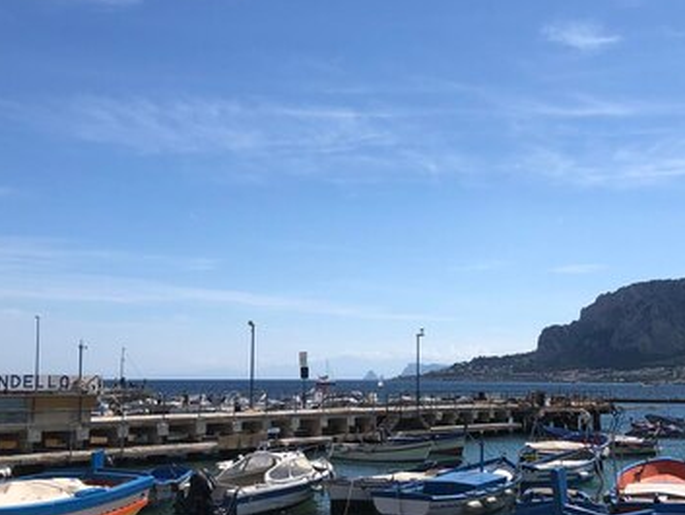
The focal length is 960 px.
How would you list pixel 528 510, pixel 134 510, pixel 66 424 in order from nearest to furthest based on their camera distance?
pixel 528 510 < pixel 134 510 < pixel 66 424

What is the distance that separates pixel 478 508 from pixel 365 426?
114 feet

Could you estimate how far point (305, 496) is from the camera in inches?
1173

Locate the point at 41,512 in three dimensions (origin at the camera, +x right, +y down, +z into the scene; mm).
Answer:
(-3294, 2791, 10533)

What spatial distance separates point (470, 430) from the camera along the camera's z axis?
63.7m

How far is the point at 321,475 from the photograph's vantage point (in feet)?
101

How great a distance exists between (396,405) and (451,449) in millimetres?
18637

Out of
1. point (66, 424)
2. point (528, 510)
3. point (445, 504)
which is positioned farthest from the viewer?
point (66, 424)

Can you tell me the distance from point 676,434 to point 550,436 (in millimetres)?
9565

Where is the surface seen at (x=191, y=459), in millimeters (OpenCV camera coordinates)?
(-7302, 9767, 46341)

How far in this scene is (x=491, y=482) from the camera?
89.5ft

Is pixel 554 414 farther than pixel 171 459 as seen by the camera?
Yes

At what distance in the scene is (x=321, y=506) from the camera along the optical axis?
30.4 m

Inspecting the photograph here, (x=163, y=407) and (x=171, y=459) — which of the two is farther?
(x=163, y=407)

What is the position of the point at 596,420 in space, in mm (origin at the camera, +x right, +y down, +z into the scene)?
(18949, 12192, 71385)

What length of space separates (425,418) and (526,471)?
36.2 m

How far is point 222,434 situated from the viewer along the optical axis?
168 feet

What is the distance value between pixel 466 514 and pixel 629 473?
21.1 feet

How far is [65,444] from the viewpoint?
42.8m

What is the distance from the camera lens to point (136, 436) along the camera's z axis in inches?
1906

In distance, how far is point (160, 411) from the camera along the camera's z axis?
58.1 meters

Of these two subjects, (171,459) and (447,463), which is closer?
(447,463)

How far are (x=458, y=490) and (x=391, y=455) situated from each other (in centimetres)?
1809
